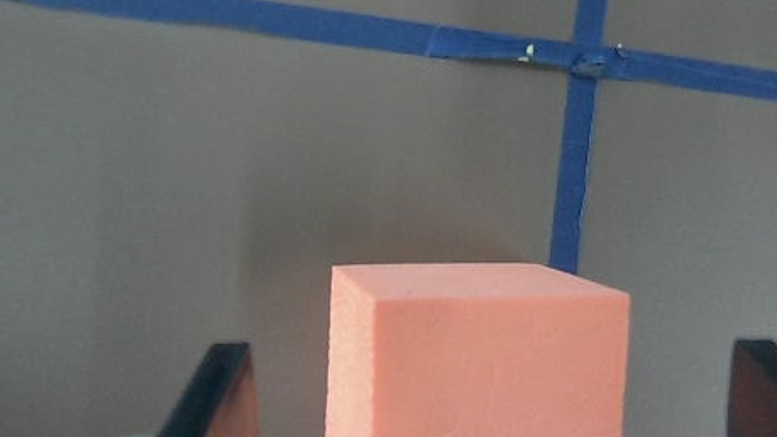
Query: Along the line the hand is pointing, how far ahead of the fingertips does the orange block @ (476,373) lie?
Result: 1.2 cm.
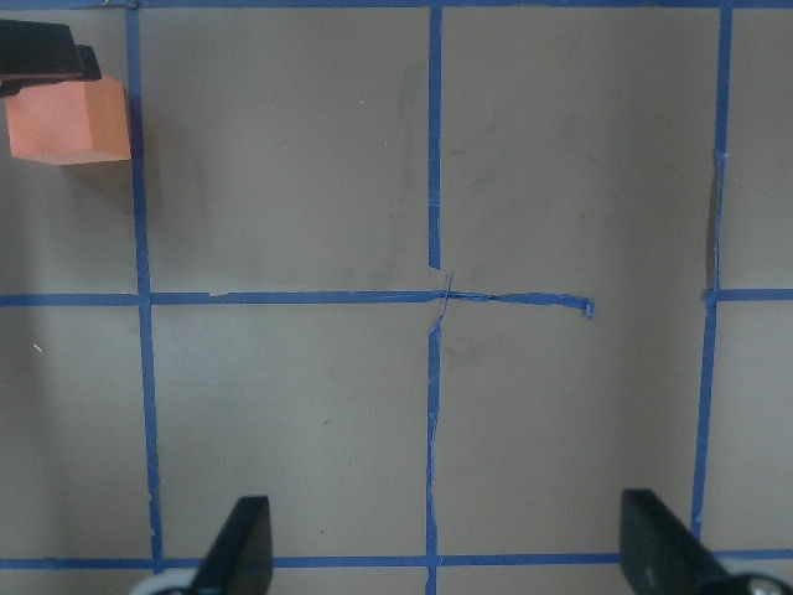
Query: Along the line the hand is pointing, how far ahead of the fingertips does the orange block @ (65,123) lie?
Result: 26.2 cm.
